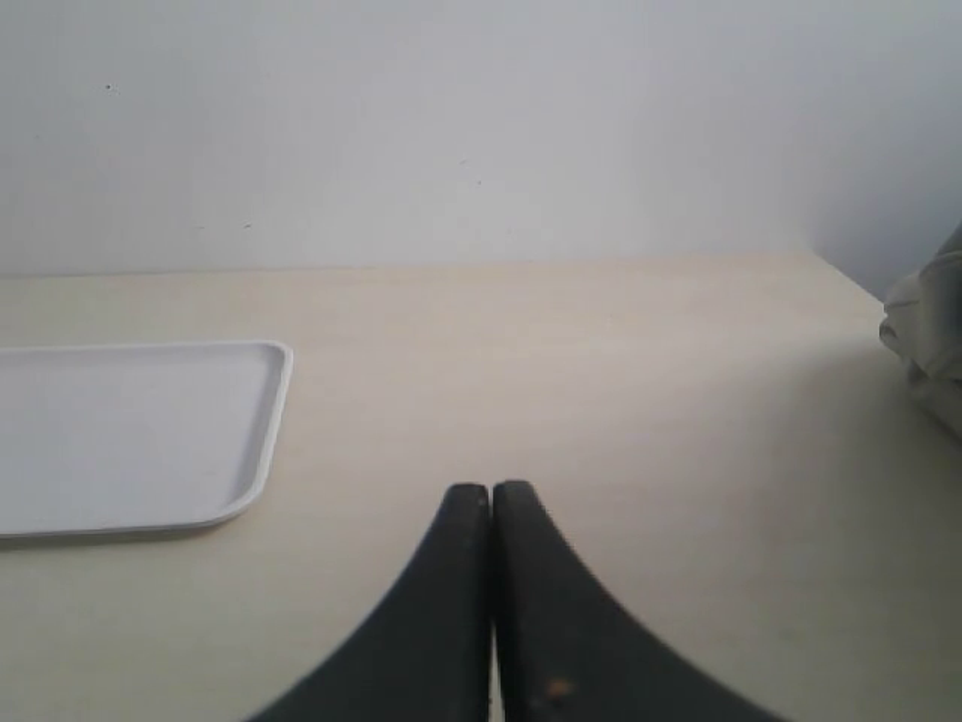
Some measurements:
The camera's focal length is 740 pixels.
[request] How far is the tray @ 125,436 from where the fingertips are?
[reply] 40.1 cm
